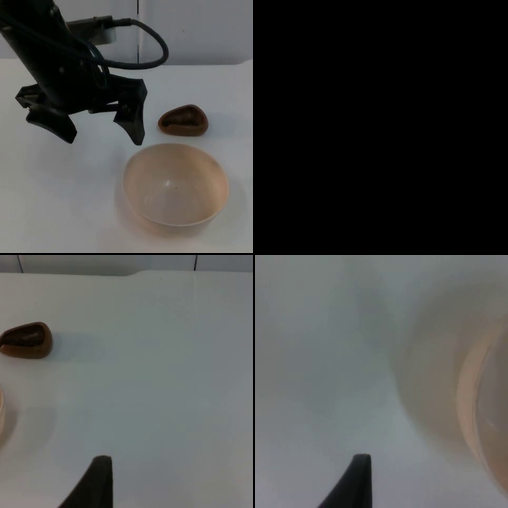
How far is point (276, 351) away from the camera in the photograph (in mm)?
219

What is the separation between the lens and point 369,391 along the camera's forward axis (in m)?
0.24

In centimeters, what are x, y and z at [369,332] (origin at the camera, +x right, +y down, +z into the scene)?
(-0.9, -3.5, 23.4)

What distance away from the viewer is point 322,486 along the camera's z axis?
0.783ft

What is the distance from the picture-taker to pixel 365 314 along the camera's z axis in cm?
23.2

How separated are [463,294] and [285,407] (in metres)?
0.16

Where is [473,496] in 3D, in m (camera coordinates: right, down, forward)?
(0.077, 0.096, 0.271)

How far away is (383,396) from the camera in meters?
0.24

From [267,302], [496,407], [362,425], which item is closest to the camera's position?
[267,302]

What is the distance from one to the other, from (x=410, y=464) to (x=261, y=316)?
15.3 centimetres

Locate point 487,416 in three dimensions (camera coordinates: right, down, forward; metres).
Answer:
(0.087, 0.029, 0.265)

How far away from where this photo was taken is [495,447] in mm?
261

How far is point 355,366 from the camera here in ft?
0.77

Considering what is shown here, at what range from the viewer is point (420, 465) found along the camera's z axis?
0.26 m

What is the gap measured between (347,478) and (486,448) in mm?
189

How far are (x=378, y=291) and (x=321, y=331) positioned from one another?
50mm

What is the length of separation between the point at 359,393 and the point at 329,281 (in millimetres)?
80

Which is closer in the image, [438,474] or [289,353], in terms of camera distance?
[289,353]

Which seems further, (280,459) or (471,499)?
(471,499)

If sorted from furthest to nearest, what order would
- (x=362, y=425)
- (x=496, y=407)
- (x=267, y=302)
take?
1. (x=496, y=407)
2. (x=362, y=425)
3. (x=267, y=302)

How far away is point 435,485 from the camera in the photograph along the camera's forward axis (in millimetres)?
261

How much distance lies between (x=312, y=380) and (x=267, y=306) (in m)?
0.06

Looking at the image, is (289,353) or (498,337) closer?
(289,353)
